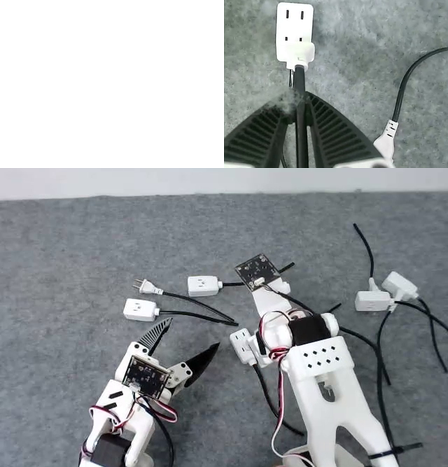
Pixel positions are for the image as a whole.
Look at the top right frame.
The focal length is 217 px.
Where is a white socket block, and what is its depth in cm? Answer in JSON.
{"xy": [295, 32], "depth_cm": 18.1}
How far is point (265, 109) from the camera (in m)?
0.11
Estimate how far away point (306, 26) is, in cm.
18.0
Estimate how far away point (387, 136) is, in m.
0.21
